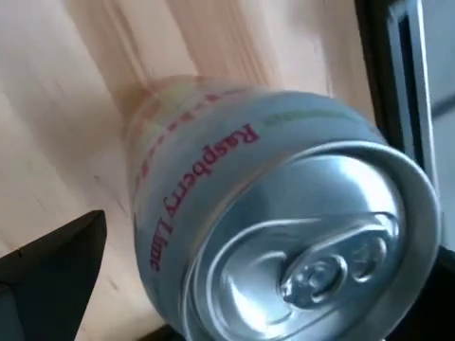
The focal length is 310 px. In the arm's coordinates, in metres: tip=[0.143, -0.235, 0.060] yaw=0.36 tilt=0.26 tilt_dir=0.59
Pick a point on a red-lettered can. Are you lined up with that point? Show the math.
Red-lettered can: at (283, 206)
Where the gripper would land: (228, 222)
Offset right in the picture ≈ -0.003 m
Offset up in the picture ≈ 0.025 m
Picture right, in the arm's axes = (cos(yaw), sin(yaw)) = (cos(0.36), sin(0.36)) = (0.936, 0.352)
Picture up, in the arm's axes = (-sin(yaw), cos(yaw)) = (-0.352, 0.936)
Move = offset right * picture right + offset up * picture up = -0.003 * (0.936, 0.352) + 0.025 * (-0.352, 0.936) = (-0.012, 0.022) m
Target = tip + move = (0.143, -0.235) + (-0.012, 0.022) = (0.131, -0.213) m
Length of the move = sqrt((-0.012)^2 + 0.022^2) = 0.025 m
Lined up (within 0.02 m)? 0.025 >= 0.02, so no
